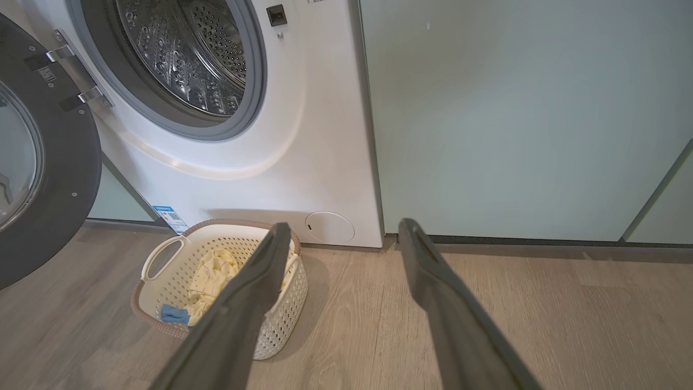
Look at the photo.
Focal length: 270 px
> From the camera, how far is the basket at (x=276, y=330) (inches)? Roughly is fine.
Estimated at 17 inches.
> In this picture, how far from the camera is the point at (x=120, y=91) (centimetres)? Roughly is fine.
It's roughly 47 centimetres from the lens.
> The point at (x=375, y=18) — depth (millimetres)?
303 millimetres from the camera.
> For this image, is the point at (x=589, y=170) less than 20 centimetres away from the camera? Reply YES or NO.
NO
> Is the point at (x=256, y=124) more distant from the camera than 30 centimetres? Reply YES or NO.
YES
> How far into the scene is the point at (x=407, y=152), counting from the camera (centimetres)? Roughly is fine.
Its depth is about 42 centimetres.
